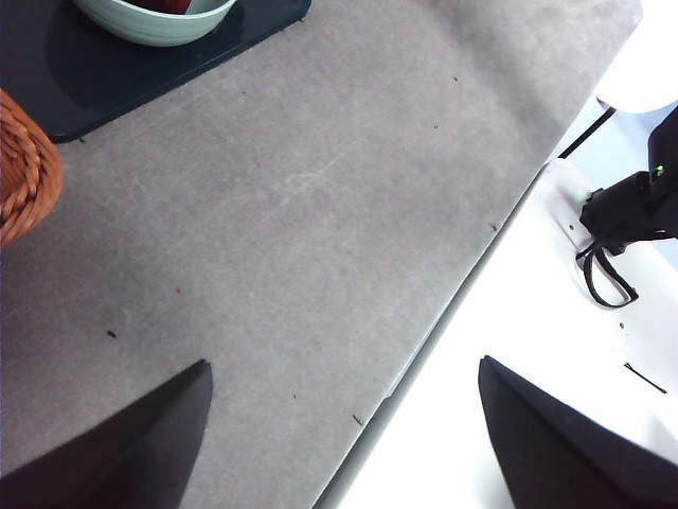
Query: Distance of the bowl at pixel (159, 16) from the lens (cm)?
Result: 28.7 cm
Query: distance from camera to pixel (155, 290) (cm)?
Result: 28.7 cm
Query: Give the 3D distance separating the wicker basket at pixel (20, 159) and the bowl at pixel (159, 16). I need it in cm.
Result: 12.3 cm
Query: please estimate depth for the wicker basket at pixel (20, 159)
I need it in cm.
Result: 22.4 cm
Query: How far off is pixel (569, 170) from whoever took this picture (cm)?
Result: 51.8 cm
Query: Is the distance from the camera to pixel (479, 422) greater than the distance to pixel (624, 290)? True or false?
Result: False
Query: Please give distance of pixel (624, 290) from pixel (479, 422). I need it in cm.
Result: 23.6 cm
